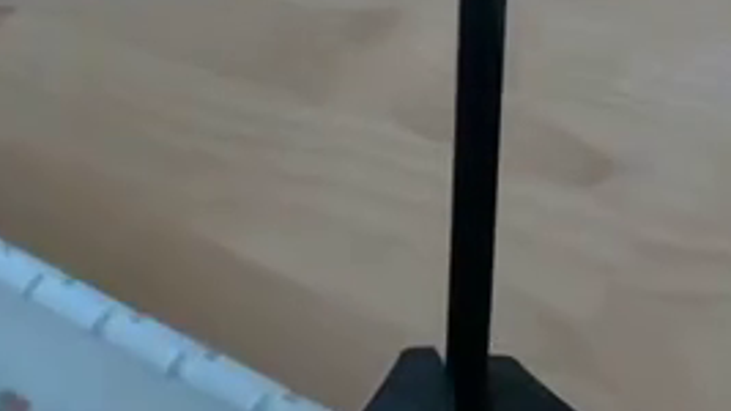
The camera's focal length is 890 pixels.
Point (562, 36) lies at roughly 21.0 cm from the camera.
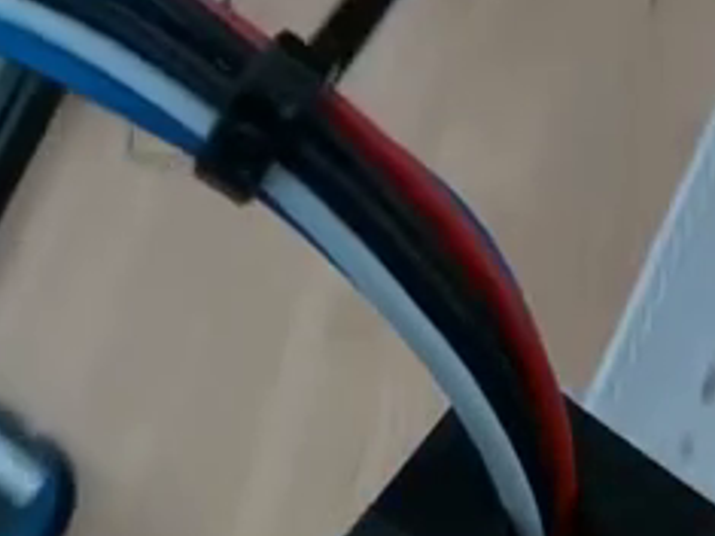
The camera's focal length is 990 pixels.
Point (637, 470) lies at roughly 8.2 cm from the camera.
